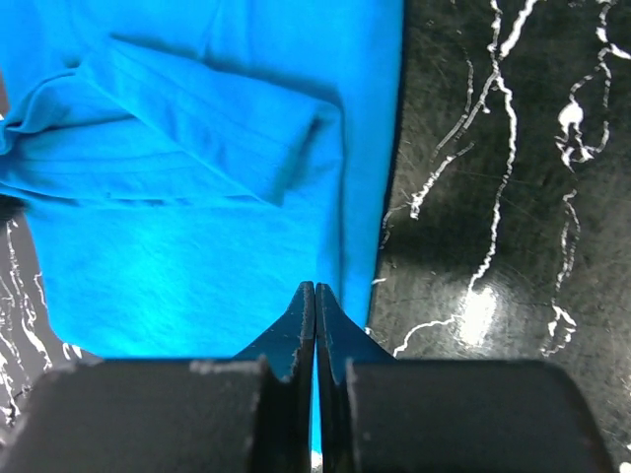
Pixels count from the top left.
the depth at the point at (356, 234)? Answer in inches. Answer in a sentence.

Looking through the camera, the point at (356, 234) is about 6.2 inches away.

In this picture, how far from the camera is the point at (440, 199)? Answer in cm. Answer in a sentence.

The distance between the lens and the point at (440, 199) is 14.4 centimetres.

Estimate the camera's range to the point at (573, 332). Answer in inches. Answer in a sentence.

The point at (573, 332) lies at roughly 5.5 inches from the camera.

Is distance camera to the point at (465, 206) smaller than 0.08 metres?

No.

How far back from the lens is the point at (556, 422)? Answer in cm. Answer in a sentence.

The camera is separated from the point at (556, 422) by 3.1 centimetres.

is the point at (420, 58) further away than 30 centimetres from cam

No.

